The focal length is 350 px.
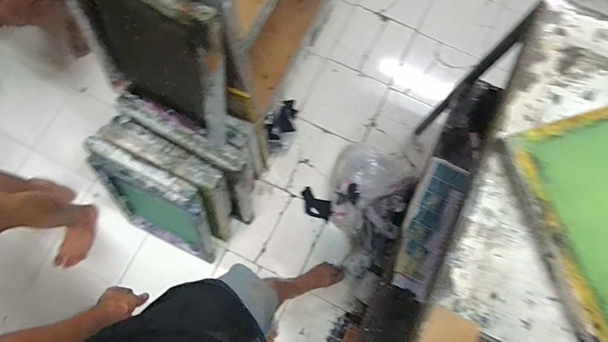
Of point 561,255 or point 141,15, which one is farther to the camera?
point 141,15

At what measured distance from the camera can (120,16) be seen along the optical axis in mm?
810

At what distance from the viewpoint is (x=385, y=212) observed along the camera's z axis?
1118 millimetres

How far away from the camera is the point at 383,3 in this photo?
1518 mm

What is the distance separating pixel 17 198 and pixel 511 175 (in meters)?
1.175

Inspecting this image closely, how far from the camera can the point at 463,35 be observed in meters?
1.519

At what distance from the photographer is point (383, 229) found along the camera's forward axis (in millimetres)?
1103

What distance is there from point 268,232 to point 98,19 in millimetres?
869

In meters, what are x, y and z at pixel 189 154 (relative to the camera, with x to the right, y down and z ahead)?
(-0.318, -0.047, 0.976)

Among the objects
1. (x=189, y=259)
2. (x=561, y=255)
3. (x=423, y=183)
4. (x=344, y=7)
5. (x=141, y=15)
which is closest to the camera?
(x=561, y=255)

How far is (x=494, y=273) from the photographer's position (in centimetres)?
56.6

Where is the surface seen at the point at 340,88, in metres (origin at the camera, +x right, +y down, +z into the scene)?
(0.154, -0.344, 1.473)

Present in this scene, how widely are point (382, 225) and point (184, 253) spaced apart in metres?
0.746

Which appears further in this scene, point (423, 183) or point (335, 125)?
point (335, 125)

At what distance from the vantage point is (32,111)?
141.7 cm

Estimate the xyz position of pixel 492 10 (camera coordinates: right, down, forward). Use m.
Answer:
(0.820, -0.697, 1.530)

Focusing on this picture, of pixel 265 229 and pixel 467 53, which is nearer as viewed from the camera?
pixel 265 229

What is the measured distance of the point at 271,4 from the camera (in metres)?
0.762

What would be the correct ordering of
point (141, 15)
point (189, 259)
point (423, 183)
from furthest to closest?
point (189, 259), point (423, 183), point (141, 15)

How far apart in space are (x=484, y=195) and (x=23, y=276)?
1539 mm

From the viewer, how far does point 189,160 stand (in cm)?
96.9

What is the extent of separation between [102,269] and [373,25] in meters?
1.462

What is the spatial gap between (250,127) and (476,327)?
688 mm
